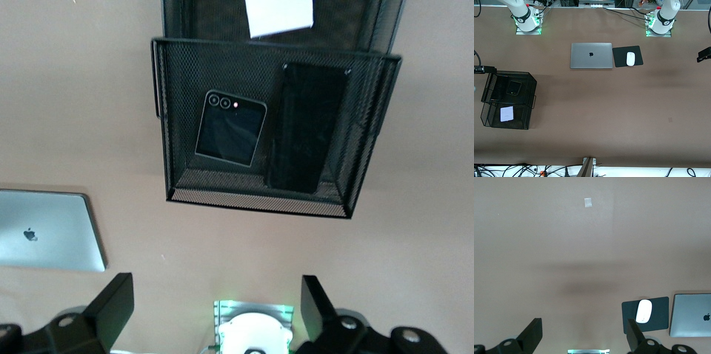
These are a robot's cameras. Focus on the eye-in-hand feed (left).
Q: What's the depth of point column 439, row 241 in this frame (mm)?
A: 563mm.
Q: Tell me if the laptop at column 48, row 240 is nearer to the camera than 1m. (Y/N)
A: Y.
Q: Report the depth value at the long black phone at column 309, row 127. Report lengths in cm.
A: 33.1cm.
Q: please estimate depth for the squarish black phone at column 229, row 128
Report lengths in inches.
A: 13.5in.
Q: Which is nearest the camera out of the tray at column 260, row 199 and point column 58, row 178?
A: The tray at column 260, row 199.
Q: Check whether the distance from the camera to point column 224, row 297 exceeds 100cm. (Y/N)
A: N.
